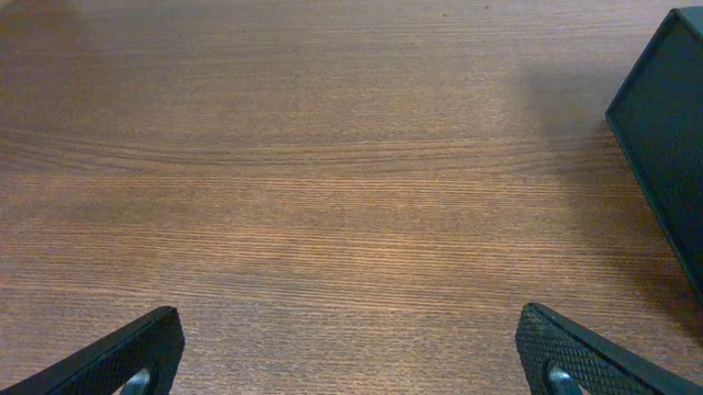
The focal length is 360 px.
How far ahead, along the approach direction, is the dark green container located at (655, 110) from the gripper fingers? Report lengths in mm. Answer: It's 157 mm.
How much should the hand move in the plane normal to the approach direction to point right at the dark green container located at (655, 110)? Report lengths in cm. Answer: Shift 19.4 cm right and 2.4 cm up.
